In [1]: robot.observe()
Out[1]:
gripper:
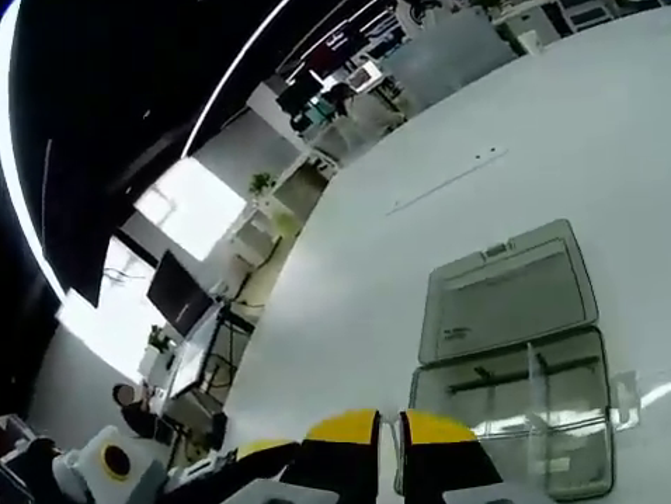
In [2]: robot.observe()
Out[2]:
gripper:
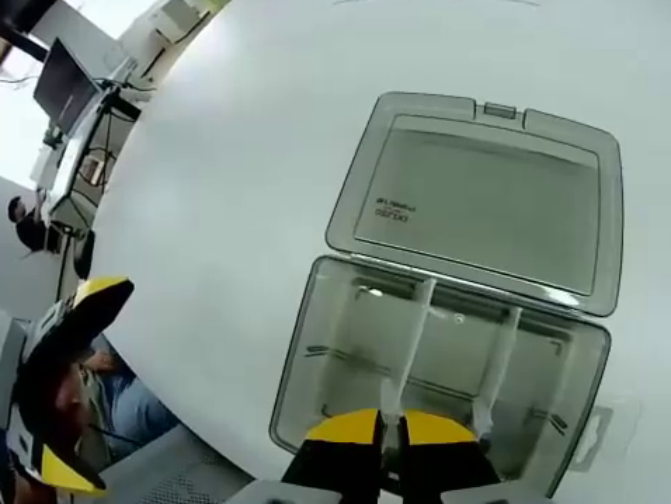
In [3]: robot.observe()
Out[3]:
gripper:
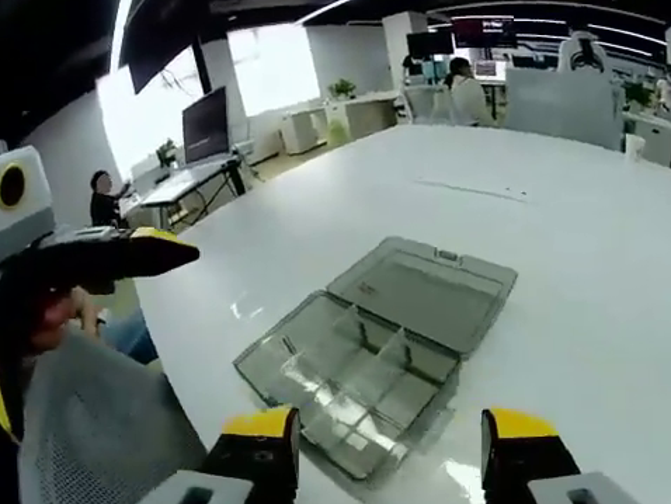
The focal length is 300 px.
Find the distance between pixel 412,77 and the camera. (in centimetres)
Depth: 401.2 cm.

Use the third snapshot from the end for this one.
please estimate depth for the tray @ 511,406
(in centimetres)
Depth: 18.9 cm.

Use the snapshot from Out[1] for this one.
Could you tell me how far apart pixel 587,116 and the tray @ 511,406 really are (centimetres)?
Straight line: 45.2 cm.

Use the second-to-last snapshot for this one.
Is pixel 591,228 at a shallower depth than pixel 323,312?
yes

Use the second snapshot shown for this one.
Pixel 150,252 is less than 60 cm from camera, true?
yes

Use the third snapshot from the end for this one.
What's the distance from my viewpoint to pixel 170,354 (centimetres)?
Estimated at 232.0 cm.

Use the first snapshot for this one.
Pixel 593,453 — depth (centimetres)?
10.8 cm or so.

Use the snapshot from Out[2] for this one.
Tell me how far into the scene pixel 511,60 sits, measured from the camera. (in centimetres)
I'd say 19.6 cm.

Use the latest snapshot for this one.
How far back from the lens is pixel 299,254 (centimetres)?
47.1 cm.

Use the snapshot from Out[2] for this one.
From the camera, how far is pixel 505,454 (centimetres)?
I'd say 12.9 cm.

